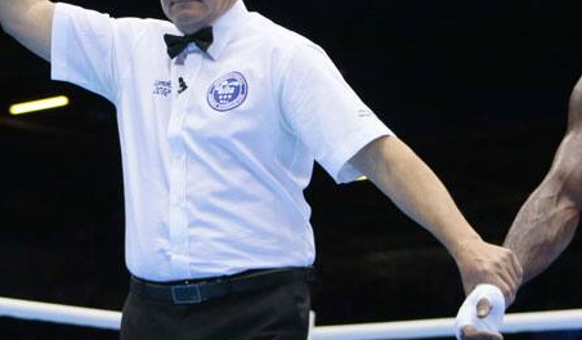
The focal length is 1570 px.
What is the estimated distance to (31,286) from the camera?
18.9 meters

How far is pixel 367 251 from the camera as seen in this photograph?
66.5 ft

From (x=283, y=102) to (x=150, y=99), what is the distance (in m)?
0.26

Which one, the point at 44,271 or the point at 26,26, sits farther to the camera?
the point at 44,271

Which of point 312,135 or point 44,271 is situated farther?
point 44,271

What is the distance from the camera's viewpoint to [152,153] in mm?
2820

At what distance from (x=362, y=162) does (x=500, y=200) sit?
51.7 feet

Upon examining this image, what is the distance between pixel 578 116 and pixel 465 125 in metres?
11.7

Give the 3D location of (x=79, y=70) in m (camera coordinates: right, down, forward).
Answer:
(-0.41, -0.19, 3.00)

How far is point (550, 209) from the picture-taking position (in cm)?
302

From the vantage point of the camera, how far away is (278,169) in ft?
9.20

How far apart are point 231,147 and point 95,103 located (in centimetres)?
1271

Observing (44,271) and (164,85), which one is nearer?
(164,85)

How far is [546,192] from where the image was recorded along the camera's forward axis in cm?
303

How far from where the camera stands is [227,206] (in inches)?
108

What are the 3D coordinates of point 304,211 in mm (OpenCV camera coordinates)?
(24, 75, 2834)

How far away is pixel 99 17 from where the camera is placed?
303 cm

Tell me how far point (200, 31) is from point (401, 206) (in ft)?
1.60

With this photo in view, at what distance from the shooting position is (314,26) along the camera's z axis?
37.3 ft

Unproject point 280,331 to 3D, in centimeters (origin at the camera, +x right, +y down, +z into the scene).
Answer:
(-2, 28, 269)

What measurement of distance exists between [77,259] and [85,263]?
0.86 feet
